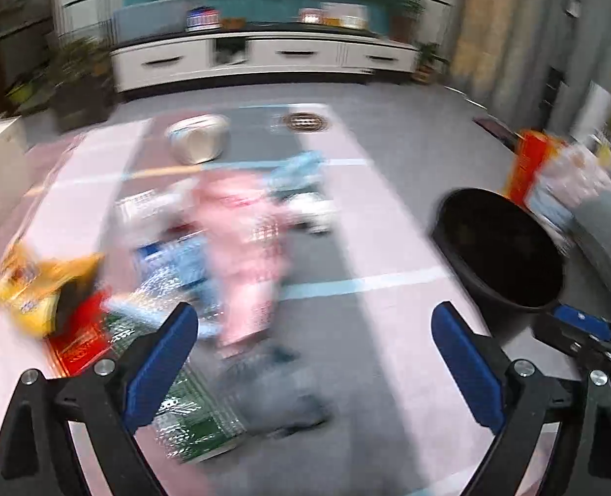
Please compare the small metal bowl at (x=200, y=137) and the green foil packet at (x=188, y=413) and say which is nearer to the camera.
the green foil packet
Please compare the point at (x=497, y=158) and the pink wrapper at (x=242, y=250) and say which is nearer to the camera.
the pink wrapper at (x=242, y=250)
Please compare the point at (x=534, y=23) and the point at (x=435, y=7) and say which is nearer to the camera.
the point at (x=534, y=23)
